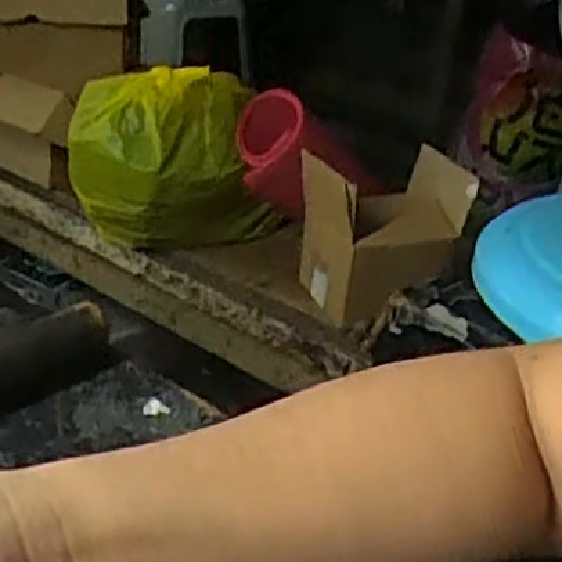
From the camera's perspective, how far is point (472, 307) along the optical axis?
2.388 ft

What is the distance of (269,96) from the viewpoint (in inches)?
43.71

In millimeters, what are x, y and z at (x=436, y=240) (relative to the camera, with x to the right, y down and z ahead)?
(168, -44, 1013)

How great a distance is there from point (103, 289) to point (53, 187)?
0.595ft

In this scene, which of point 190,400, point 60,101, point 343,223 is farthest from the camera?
point 60,101

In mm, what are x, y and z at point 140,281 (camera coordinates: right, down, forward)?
(-186, 1, 1220)

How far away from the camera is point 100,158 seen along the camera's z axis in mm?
1066

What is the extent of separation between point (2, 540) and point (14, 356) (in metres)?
0.164

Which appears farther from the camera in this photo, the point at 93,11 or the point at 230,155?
the point at 93,11

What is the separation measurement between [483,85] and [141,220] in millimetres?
1086

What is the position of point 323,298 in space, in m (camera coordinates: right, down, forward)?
(0.049, 0.020, 1.076)

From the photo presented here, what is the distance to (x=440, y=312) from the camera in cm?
72.5

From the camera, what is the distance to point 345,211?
935 mm

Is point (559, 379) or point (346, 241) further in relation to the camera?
point (346, 241)

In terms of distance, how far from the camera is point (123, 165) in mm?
1056

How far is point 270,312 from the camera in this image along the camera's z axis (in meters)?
1.065

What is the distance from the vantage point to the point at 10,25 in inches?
52.37

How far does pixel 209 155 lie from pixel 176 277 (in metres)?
0.165

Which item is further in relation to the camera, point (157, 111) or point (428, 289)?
point (157, 111)

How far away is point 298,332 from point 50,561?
30.17 inches

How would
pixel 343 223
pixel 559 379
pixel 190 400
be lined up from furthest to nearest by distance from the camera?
pixel 343 223 → pixel 190 400 → pixel 559 379

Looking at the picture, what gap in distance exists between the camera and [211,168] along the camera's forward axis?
111.1cm

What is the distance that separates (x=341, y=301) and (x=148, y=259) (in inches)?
12.02
